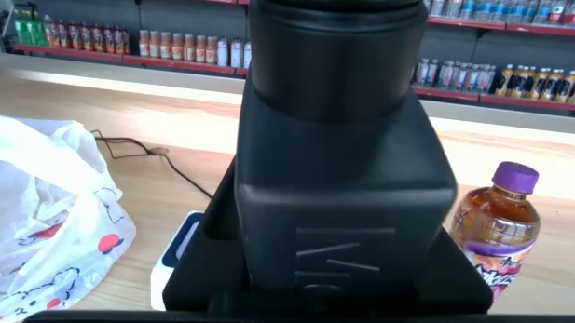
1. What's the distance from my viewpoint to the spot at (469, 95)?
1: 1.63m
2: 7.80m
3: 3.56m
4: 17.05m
1
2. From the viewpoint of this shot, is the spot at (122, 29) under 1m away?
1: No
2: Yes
1
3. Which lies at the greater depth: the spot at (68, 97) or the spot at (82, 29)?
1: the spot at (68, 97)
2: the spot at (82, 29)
2
